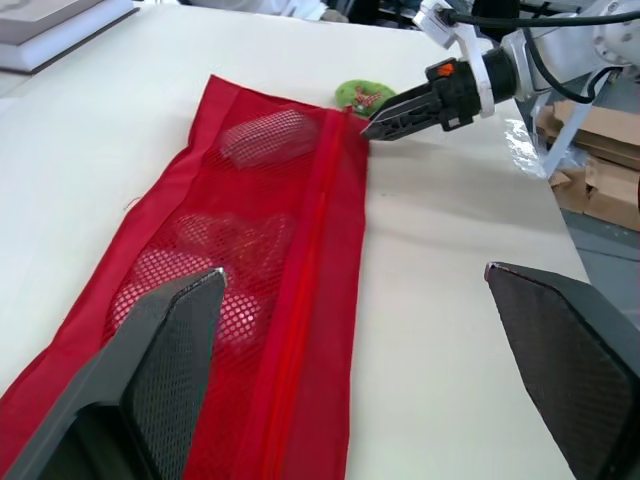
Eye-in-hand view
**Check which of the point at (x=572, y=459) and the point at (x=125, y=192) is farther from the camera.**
the point at (x=125, y=192)

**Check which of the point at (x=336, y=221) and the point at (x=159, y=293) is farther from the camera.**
the point at (x=336, y=221)

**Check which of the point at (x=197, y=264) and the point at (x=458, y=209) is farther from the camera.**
the point at (x=458, y=209)

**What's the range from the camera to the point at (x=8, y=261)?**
approx. 25.6 centimetres

